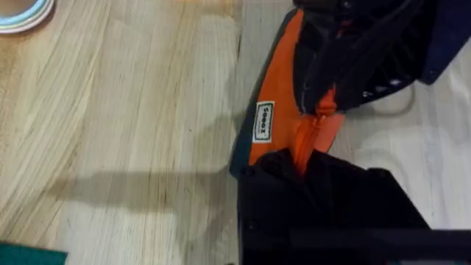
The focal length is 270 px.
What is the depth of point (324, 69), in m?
0.142
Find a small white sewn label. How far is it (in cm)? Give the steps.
Pixel: (266, 106)
Opposite edges: (261, 142), (265, 101)
Apparent size = √((265 − 261)² + (142 − 101)²) = 41 px
True size ≈ 3.2 cm
Depth = focal length × true size / apparent size = 270 × 3.2 / 41 = 21.1 cm
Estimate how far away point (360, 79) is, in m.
0.151
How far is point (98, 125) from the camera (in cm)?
24.6
